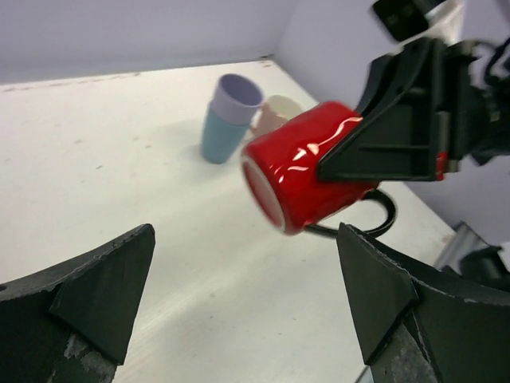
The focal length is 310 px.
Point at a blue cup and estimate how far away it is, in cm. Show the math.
Pixel: (221, 136)
Opposite edges: (203, 129), (237, 147)
Apparent span = √((237 − 203)² + (147 − 129)²) = 38 px
Actual span ≈ 6.6 cm
Depth = focal length × actual span ÷ apparent span = 310 × 6.6 ÷ 38 = 53.8 cm
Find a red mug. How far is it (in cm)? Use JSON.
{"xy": [280, 159], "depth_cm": 22.1}
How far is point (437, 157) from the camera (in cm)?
21.5
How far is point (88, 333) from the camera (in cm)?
9.3
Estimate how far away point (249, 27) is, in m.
0.839
